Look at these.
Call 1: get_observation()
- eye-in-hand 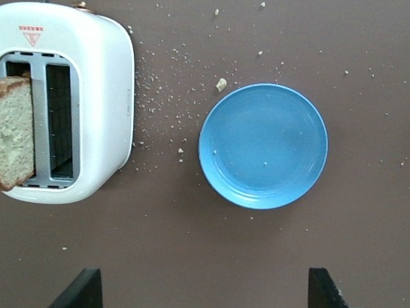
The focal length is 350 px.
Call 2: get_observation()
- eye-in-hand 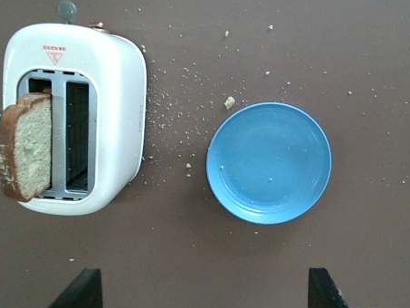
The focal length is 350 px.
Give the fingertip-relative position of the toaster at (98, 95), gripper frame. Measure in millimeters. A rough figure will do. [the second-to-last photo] left 131 millimeters, up 95 millimeters and forward 223 millimeters
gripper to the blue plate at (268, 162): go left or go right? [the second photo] right
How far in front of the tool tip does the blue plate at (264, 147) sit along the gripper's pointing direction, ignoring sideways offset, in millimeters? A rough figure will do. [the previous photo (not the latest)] 394 millimeters
